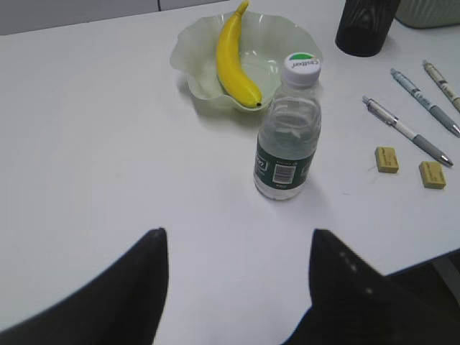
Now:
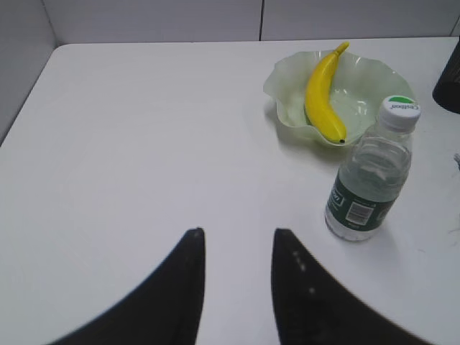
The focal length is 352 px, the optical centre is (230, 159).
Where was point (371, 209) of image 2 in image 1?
[294, 167]
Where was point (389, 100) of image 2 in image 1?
[290, 58]
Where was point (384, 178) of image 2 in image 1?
[299, 136]
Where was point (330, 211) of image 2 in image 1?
[258, 177]
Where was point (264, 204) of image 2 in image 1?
[194, 183]
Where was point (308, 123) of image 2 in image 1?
[223, 91]
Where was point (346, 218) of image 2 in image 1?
[273, 180]
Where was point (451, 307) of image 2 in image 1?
[379, 240]
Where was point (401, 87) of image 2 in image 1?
[305, 40]
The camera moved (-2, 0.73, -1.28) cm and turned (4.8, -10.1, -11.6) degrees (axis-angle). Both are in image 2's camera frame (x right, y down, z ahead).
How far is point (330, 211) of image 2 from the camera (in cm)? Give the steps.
In image 1: (258, 177)
Lens distortion: small
Corrected for the turn = (258, 177) rotated by (-4.8, 10.1, 11.6) degrees = (315, 220)
Disparity in x = 315 - 330 = -15 px
Pixels from centre = 315 - 230 = 85 px
Depth = (focal length * move right - pixels from centre * move ahead) / disparity = (352 * (-2) - 85 * (-1.28)) / (-15) = (-704 - (-108.8)) / (-15) = -595.2 / (-15) = 39.7 cm
